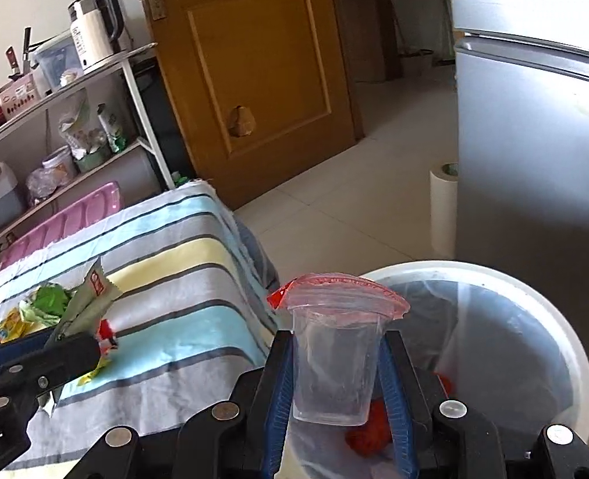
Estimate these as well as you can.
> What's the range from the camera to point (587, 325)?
I'd estimate 48.4 centimetres.
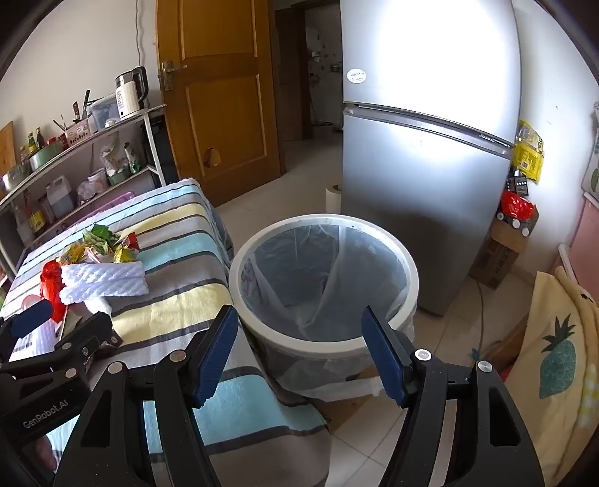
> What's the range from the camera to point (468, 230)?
I'd estimate 47.4 centimetres.
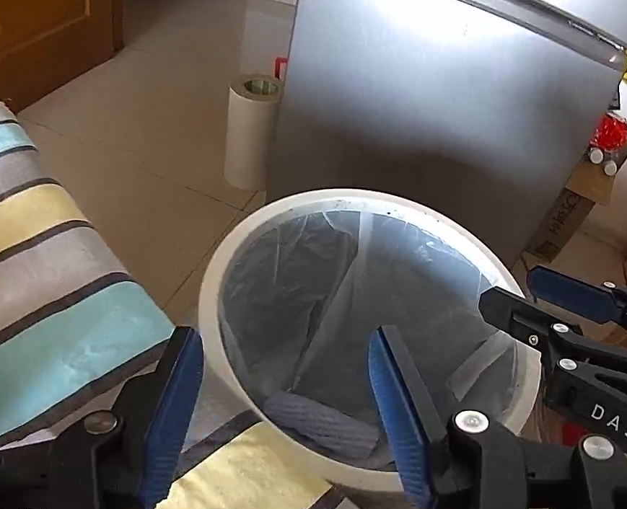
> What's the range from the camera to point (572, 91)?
I'd estimate 49.4 centimetres.
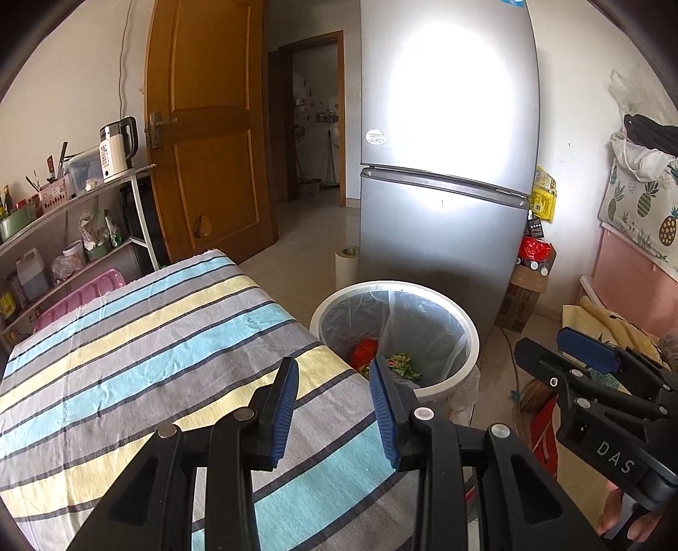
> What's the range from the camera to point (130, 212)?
I'd estimate 96.6 centimetres.
